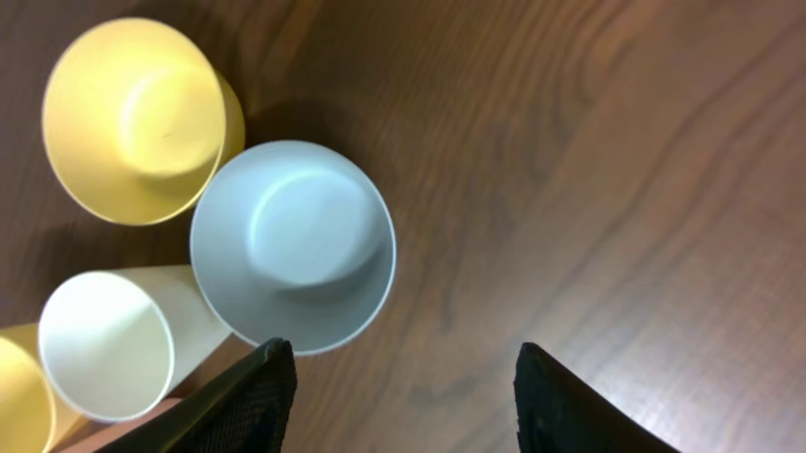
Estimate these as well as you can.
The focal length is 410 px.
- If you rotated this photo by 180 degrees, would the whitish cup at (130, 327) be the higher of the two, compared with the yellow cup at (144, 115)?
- yes
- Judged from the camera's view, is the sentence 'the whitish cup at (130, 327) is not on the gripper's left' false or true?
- false
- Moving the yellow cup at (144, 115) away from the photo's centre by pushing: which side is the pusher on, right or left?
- right
